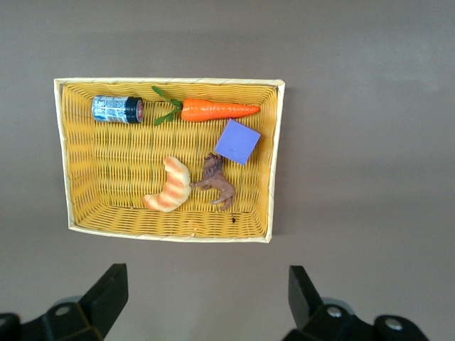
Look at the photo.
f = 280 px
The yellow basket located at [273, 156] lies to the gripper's right.
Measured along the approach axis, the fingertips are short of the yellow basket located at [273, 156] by 31.5 centimetres.
